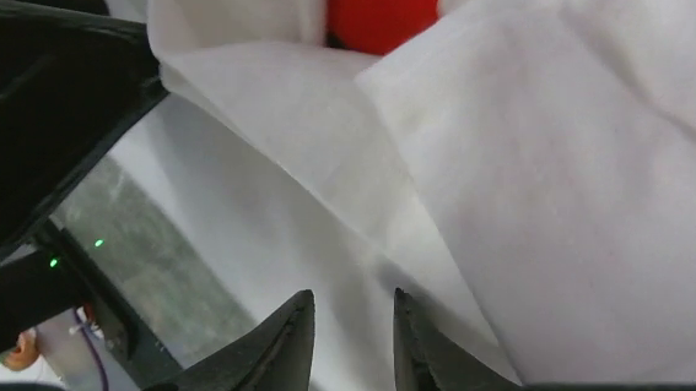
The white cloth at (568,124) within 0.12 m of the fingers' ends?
Yes.
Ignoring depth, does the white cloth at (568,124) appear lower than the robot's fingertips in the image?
No.
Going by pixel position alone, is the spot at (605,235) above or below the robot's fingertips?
Above.
